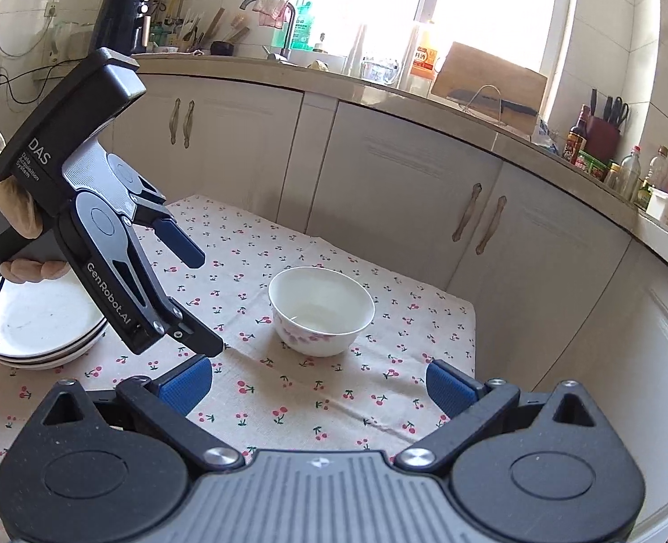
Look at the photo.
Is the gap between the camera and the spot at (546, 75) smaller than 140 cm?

Yes.

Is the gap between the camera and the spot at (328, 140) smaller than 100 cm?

Yes.

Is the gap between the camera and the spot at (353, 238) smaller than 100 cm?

Yes.

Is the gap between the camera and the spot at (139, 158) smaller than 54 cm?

No.

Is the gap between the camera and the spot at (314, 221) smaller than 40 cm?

No.

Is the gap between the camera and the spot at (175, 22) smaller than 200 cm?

Yes.

